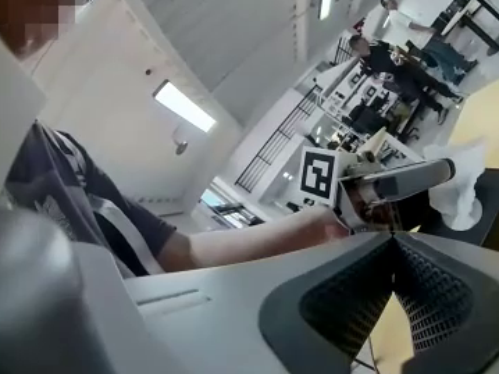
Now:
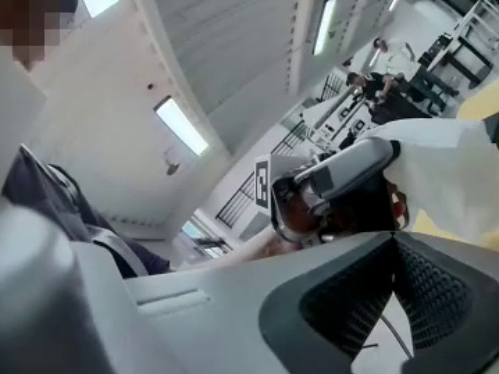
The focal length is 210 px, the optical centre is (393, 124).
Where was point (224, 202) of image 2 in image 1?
[242, 169]
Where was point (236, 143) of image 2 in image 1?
[247, 114]
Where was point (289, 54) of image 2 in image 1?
[294, 20]
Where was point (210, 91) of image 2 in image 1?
[213, 66]
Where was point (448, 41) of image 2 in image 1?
[465, 1]
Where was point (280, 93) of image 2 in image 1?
[288, 61]
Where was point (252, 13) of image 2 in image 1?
out of view
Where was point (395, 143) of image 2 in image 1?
moved
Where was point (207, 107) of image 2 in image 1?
[210, 84]
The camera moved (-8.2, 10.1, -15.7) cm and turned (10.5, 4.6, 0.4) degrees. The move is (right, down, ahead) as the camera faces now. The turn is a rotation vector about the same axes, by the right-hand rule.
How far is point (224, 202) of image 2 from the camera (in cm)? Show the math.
In image 1: (242, 169)
Lens distortion: too large to triangulate
Estimated depth ≈ 561.2 cm
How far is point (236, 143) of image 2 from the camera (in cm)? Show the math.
In image 1: (247, 114)
Lens distortion: too large to triangulate
Estimated depth ≈ 339.3 cm
